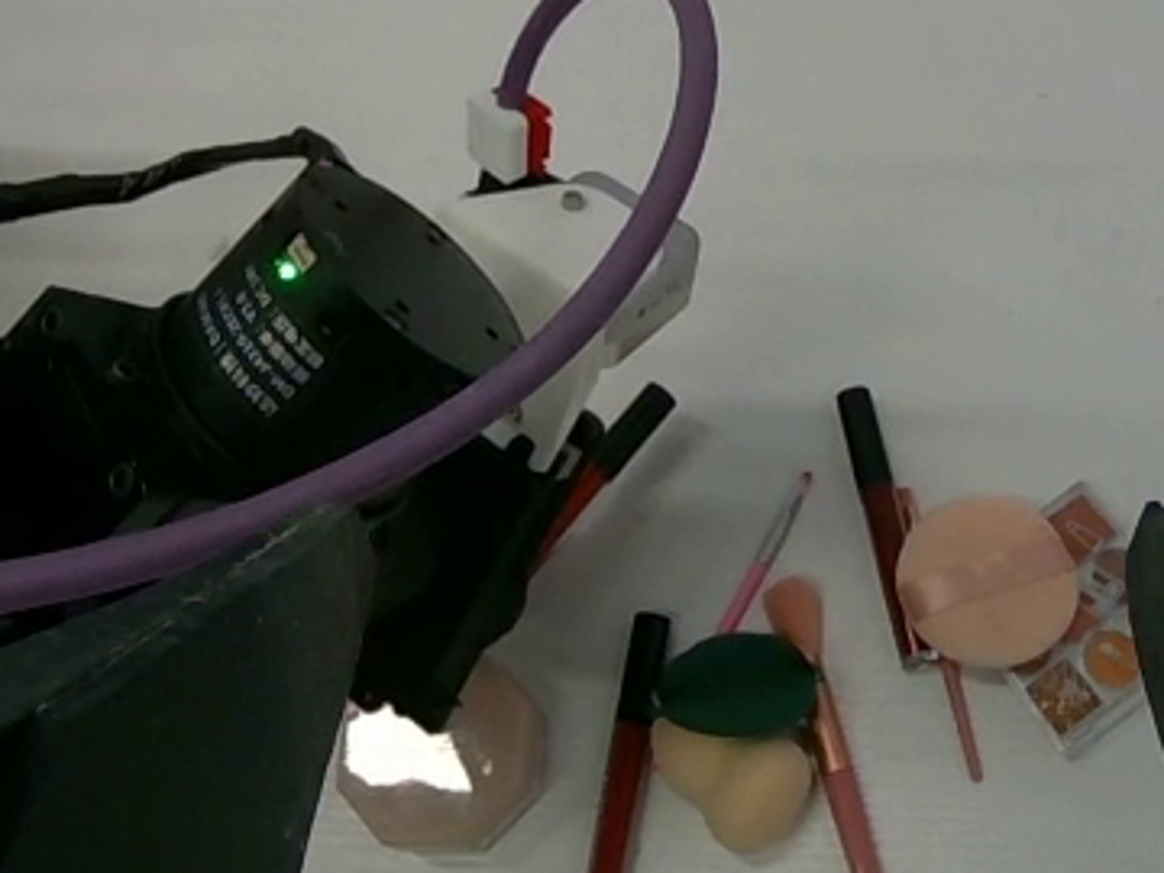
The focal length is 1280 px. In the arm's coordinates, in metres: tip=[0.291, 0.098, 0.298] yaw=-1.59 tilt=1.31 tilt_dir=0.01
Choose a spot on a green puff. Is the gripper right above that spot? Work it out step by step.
Green puff: pixel (738, 683)
Spot straight below the gripper: (859, 812)
Gap right in the picture ≈ -0.036 m
Gap up in the picture ≈ 0.037 m
Picture right, in the arm's axes = (cos(yaw), sin(yaw)) = (cos(-1.59), sin(-1.59)) = (-0.019, -1.000)
Picture up, in the arm's axes = (-sin(yaw), cos(yaw)) = (1.000, -0.019)
Move = gap right × picture right + gap up × picture up = -0.036 × (-0.019, -1.000) + 0.037 × (1.000, -0.019) = (0.038, 0.035) m
New position = tip + move = (0.291, 0.098) + (0.038, 0.035) = (0.329, 0.133) m
Length of the move = √(0.038² + 0.035²) = 0.052 m
Lined up (within 0.02 m)? 0.052 ≥ 0.02, so no
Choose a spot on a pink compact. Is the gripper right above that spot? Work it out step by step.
Pink compact: pixel (984, 577)
Spot straight below the gripper: (859, 812)
Gap right in the picture ≈ 0.046 m
Gap up in the picture ≈ 0.072 m
Picture right, in the arm's axes = (cos(yaw), sin(yaw)) = (cos(-1.59), sin(-1.59)) = (-0.019, -1.000)
Picture up, in the arm's axes = (-sin(yaw), cos(yaw)) = (1.000, -0.019)
Move = gap right × picture right + gap up × picture up = 0.046 × (-0.019, -1.000) + 0.072 × (1.000, -0.019) = (0.071, -0.047) m
New position = tip + move = (0.291, 0.098) + (0.071, -0.047) = (0.362, 0.051) m
Length of the move = √(0.071² + (-0.047)²) = 0.085 m
Lined up (within 0.02 m)? 0.085 ≥ 0.02, so no
